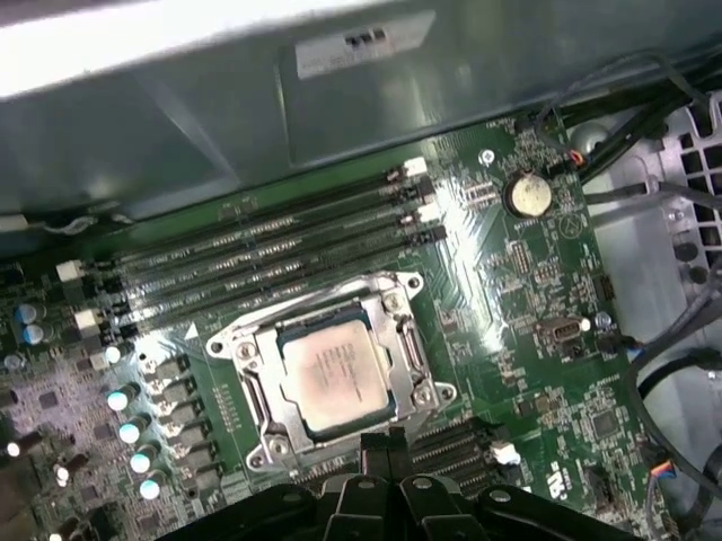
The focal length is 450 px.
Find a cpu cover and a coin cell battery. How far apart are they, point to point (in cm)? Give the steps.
Cpu cover: at (394, 344), depth ≈ 20.4 cm
Coin cell battery: at (527, 195), depth ≈ 21.1 cm
Offset across the image ≈ 9.4 cm
Depth offset = 21.1 − 20.4 = 0.7 cm
Total distance = √(offset across the image² + depth offset²) = √(9.4² + 0.7²) = 9.4 cm
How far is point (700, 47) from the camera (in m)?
0.201
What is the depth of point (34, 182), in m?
0.122
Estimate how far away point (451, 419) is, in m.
0.216
